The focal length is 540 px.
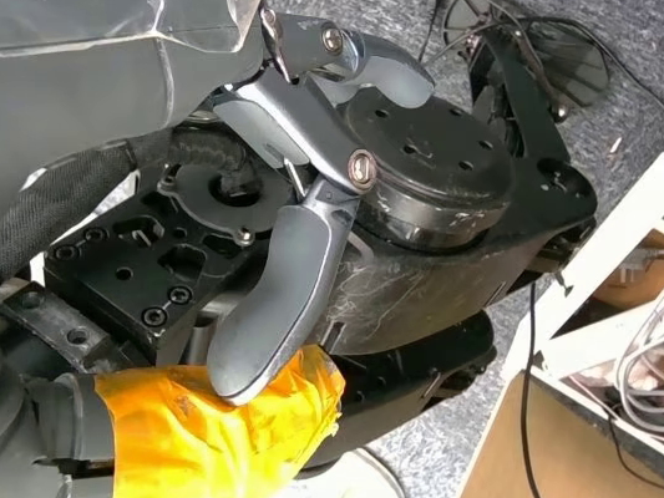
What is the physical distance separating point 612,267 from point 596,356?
164 millimetres

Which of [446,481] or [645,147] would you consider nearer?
[645,147]

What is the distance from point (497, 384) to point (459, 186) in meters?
0.929

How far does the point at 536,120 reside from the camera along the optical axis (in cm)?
50.3

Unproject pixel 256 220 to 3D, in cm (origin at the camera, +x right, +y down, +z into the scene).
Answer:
(-3.7, -1.4, 26.2)

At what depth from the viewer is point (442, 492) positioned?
4.593 feet

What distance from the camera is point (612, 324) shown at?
2.528 feet

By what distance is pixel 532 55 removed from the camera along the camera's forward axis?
2.063ft

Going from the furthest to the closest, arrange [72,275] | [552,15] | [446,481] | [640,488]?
[446,481] > [640,488] > [552,15] > [72,275]

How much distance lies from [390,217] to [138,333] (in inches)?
5.43

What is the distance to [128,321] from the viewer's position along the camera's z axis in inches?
8.34

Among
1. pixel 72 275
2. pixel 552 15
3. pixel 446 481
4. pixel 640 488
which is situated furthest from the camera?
pixel 446 481

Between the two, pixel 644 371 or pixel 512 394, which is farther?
pixel 512 394

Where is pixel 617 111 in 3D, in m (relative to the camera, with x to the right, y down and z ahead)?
(0.386, -0.187, 0.711)

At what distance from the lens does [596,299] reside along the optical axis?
82.7 cm

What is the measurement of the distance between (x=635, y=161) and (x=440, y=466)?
91.6 cm

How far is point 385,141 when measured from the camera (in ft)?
0.930

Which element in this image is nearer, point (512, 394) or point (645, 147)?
point (645, 147)

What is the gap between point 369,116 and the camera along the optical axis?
0.295 metres

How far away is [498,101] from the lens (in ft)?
1.730

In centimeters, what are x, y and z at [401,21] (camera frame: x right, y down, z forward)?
(10.7, -34.9, 80.7)

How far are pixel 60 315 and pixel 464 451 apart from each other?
1.237 meters

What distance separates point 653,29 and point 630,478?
2.490 ft
